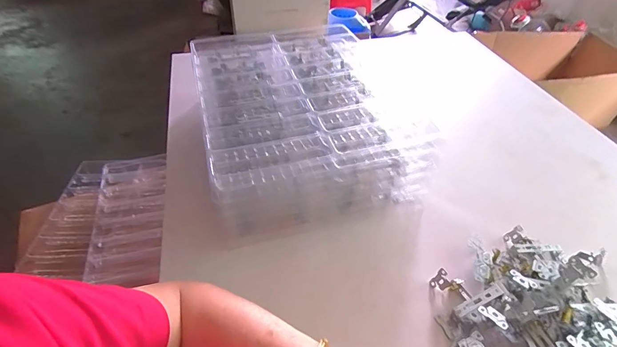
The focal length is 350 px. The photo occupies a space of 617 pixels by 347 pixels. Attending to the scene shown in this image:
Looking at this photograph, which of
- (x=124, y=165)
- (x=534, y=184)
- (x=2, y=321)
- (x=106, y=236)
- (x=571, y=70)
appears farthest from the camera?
(x=571, y=70)

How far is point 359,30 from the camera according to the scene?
2.520m

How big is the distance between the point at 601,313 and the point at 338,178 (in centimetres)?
37.2

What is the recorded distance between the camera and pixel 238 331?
1.070 ft

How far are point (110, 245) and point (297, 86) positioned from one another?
550 millimetres

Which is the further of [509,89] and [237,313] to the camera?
[509,89]

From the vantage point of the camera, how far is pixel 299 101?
0.590 metres

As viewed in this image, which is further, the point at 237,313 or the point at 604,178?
the point at 604,178

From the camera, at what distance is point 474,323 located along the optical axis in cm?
43.7

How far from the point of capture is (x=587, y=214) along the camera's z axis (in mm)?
610

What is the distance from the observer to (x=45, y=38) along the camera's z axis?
227.8cm

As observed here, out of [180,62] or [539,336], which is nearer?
[539,336]

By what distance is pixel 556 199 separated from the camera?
0.631 metres

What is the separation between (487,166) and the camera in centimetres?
68.7

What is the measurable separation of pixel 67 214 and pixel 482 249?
94.3 cm

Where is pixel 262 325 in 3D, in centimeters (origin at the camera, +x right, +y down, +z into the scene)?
(-4.4, 14.3, 32.9)

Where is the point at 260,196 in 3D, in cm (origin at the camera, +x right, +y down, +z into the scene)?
(-6.7, 3.2, 48.8)

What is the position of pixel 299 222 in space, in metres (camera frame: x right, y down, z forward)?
(-0.013, 0.075, 0.541)

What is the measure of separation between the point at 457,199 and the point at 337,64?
0.351 meters

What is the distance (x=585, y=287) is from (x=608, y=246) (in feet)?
0.467

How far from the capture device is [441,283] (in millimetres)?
483

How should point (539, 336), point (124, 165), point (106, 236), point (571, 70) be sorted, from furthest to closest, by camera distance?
point (571, 70) > point (124, 165) > point (106, 236) > point (539, 336)

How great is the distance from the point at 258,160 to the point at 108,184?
1.963 feet
